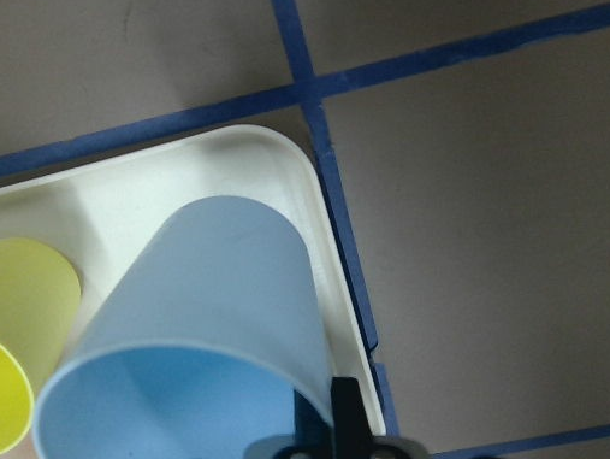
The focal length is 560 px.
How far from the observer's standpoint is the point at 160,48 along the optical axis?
24.6 centimetres

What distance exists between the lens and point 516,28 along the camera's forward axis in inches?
9.62

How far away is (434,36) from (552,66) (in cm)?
5.5

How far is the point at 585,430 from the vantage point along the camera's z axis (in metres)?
0.34

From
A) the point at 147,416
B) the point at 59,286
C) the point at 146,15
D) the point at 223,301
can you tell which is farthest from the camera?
the point at 59,286

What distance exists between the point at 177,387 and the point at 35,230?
13.9 cm

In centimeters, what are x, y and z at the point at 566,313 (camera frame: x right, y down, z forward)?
(14.0, 4.5, 30.6)

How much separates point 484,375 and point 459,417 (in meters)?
0.03

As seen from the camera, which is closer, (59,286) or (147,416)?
(147,416)

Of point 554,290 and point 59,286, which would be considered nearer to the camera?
point 59,286

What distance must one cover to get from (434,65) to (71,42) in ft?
0.54

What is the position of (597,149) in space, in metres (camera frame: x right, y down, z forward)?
(0.138, -0.038, 0.268)

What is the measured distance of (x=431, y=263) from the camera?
0.960 feet

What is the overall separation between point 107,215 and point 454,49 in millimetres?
183

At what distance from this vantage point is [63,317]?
260mm

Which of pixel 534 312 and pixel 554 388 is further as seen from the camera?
pixel 554 388

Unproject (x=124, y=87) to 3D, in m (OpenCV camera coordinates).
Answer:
(-0.083, -0.066, 0.253)

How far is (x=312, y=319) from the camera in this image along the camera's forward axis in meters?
0.17

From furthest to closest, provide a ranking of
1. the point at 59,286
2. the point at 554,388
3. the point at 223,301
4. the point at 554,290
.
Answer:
the point at 554,388
the point at 554,290
the point at 59,286
the point at 223,301

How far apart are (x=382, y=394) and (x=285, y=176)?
0.15m

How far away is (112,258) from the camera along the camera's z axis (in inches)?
11.28

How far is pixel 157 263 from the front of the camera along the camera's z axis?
0.543 ft

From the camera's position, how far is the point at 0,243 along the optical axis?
0.891 ft
